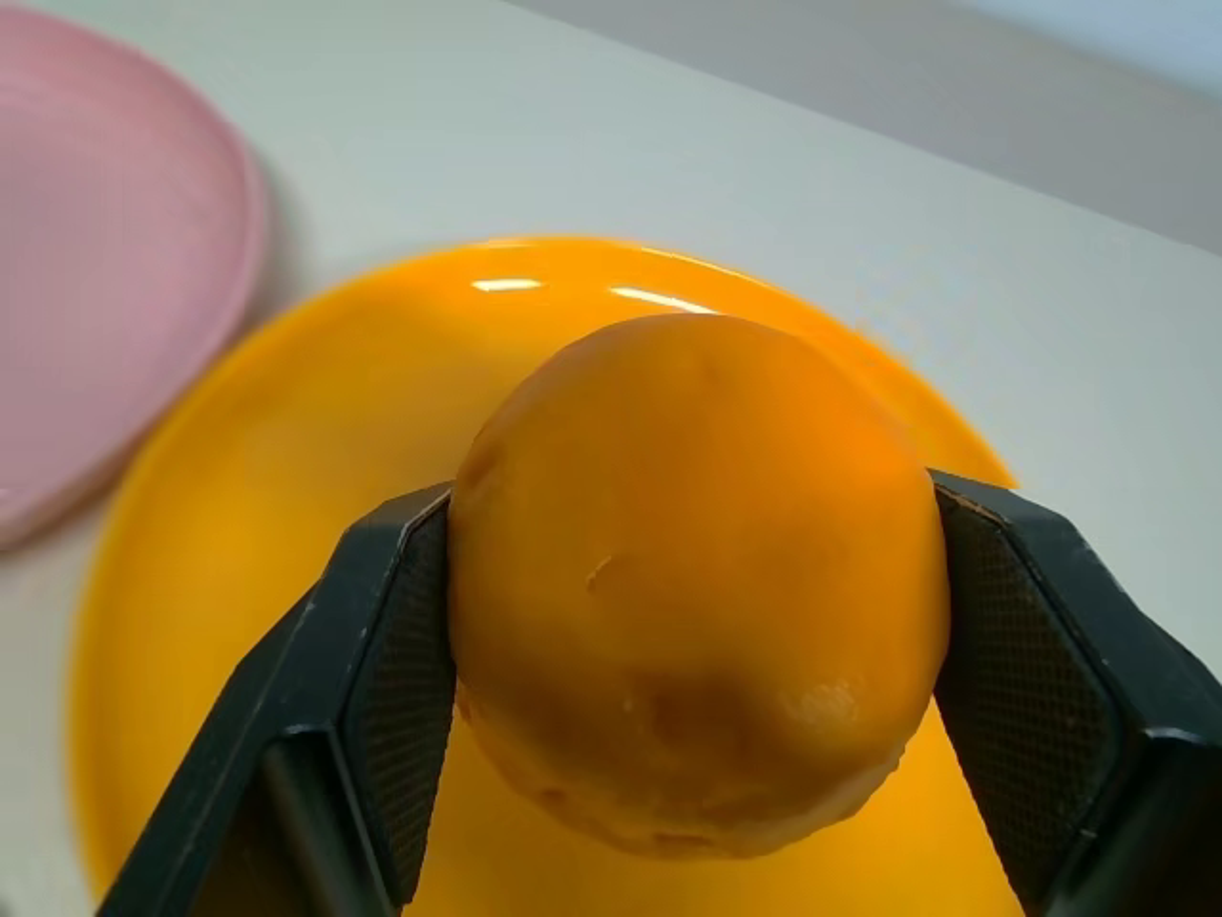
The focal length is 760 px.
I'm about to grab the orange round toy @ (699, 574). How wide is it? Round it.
Roughly 0.05m.
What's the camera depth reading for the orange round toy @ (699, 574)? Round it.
That's 0.07m.
